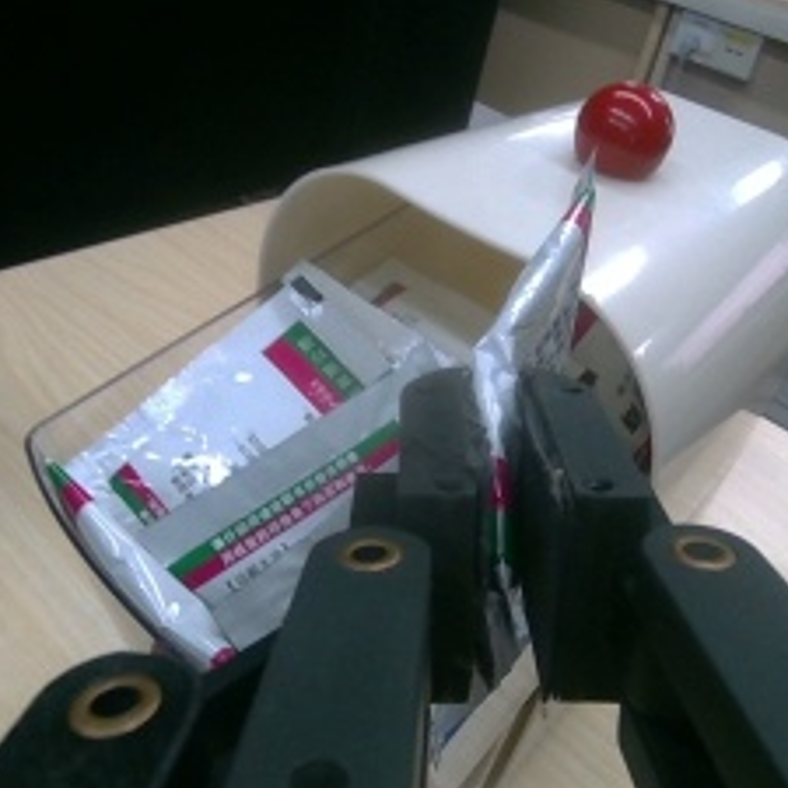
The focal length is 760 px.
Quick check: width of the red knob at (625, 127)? The red knob at (625, 127): about 2.5 centimeters.
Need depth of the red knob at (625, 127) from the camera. The camera is 19.7 centimeters from the red knob at (625, 127).
